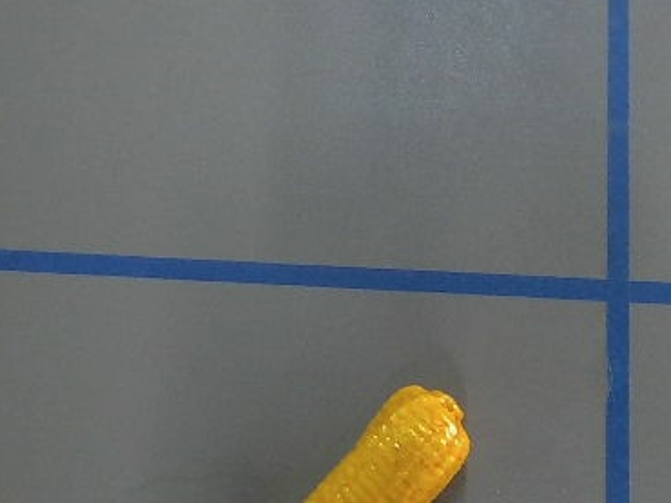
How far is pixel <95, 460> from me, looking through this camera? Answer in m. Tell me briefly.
About 0.39m from the camera.
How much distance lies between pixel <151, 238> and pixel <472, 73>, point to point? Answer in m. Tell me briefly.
Somewhere around 0.17m.
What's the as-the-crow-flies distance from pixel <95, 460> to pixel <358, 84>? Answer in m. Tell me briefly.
Close to 0.21m.
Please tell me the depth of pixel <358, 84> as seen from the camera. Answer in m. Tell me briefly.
About 0.41m from the camera.
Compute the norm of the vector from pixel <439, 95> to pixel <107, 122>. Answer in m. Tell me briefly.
Around 0.16m.
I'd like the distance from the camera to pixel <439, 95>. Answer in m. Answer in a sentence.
I'd say 0.40m.
